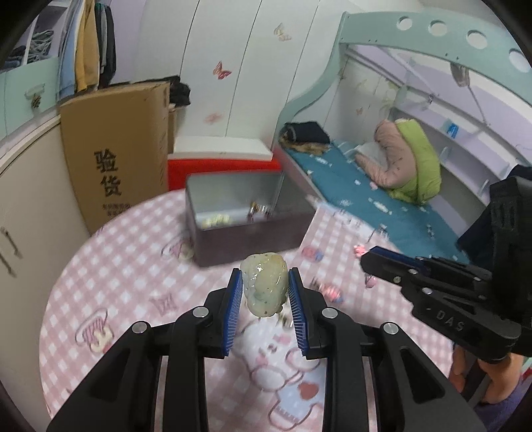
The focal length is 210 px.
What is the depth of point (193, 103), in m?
1.196
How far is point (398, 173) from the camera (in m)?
1.179
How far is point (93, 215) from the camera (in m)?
0.739
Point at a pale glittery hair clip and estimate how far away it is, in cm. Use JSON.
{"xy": [265, 286], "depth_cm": 11.8}
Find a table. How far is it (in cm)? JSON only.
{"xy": [110, 266], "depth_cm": 19.1}
